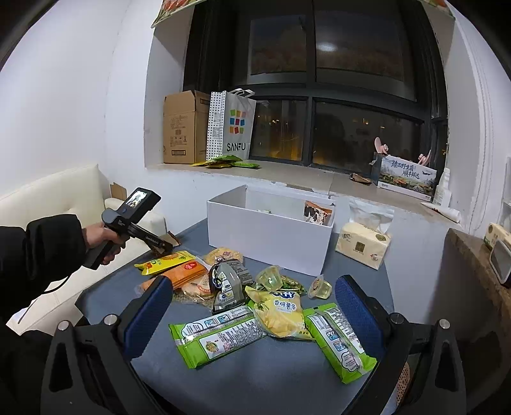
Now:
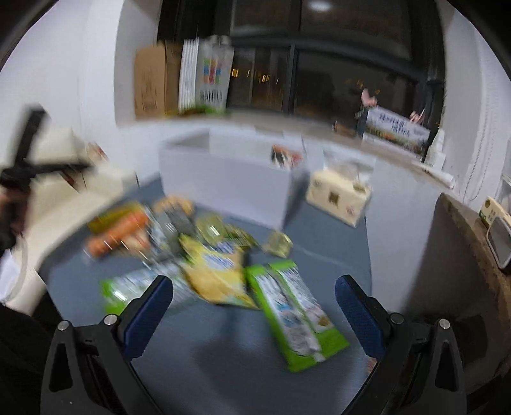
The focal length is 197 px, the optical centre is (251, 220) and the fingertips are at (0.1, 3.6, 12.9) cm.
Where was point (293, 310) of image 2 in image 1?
[341, 339]
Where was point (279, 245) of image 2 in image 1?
[321, 289]
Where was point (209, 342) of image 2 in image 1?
[282, 368]
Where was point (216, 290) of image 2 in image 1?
[285, 329]
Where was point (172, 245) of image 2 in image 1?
[237, 292]
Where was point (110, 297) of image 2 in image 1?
[183, 340]
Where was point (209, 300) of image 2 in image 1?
[279, 336]
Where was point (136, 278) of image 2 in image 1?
[208, 324]
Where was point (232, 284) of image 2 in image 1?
[297, 323]
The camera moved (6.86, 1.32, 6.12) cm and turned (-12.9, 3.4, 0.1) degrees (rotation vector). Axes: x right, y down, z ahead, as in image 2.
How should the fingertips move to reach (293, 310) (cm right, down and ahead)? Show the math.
In image 1: (341, 339)
Lens distortion: too large to triangulate
Estimated depth ≈ 21.0 cm
Right of the camera ≈ 4.9 cm
Down from the camera ≈ 10.5 cm
Offset = (right, down, depth) − fingertips = (4.9, 10.5, 21.0) − (0.1, 3.6, 12.9) = (4.8, 6.9, 8.1) cm
If I closed now, would that point be between the fingertips? no
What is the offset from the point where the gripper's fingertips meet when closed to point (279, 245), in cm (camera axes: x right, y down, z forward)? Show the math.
In image 1: (321, 289)
Lens distortion: too large to triangulate
Estimated depth ≈ 29.7 cm
Right of the camera = (x − centre x) × depth ÷ focal length = (279 − 251) × 29.7 ÷ 197 = 4.2 cm
Down from the camera = (y − centre y) × depth ÷ focal length = (245 − 220) × 29.7 ÷ 197 = 3.8 cm
Offset = (right, down, depth) − fingertips = (4.2, 3.8, 29.7) − (0.1, 3.6, 12.9) = (4.1, 0.2, 16.8) cm
If I closed now, would that point be between the fingertips? no
